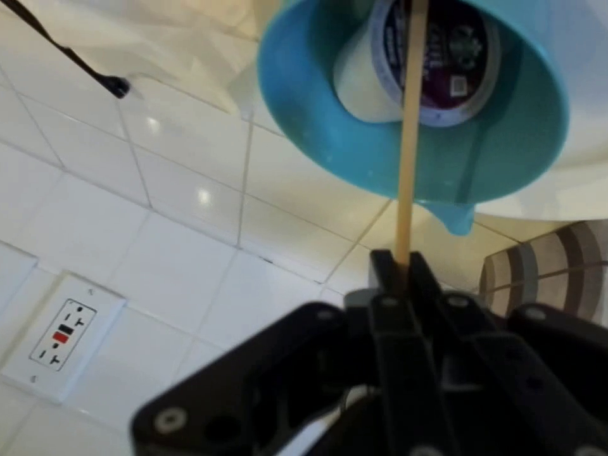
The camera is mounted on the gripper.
Looking at this photo, what's the depth of the dark purple label at 458,69? In m, please. Answer: 0.140 metres
From where the camera stands, is point 75,164 or point 486,354 closer? Answer: point 486,354
I'd like to know how much farther point 601,40 is than point 373,322 from where the camera is. In m, please. Answer: 0.049 metres
Checking: how far is point 239,75 from point 147,336? In m, please. Answer: 0.351 metres
